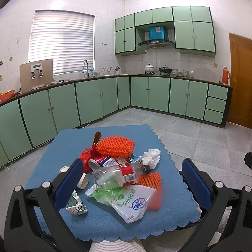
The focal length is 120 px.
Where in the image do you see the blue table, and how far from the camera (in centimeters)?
[70,139], 58.1 centimeters

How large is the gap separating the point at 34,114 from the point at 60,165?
124.6cm

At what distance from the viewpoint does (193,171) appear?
84 mm

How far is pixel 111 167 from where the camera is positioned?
287mm

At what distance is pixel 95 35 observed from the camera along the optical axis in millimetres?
2019

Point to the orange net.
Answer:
[116,145]

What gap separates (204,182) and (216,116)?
224.7cm

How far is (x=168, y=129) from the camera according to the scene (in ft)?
5.718

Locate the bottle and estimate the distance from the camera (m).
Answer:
(120, 173), 0.275 m

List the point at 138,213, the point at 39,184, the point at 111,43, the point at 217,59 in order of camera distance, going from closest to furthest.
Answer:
the point at 138,213 → the point at 39,184 → the point at 217,59 → the point at 111,43

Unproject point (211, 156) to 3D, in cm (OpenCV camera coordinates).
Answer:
(96.7, 35.3, 107.6)

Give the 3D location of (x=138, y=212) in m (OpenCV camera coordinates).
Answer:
(0.025, 0.197, 0.220)

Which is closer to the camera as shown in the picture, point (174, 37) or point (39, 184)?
point (39, 184)

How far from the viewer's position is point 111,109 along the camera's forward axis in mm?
2326

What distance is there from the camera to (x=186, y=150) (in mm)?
1239

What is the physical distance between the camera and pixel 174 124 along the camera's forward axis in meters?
1.911

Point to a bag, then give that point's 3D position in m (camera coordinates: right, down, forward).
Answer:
(134, 203), at (0.018, 0.188, 0.243)

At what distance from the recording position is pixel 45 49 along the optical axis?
1362mm

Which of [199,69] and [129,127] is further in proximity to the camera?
[199,69]

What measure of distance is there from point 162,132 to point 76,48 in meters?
2.237

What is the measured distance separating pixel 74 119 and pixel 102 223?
5.664ft
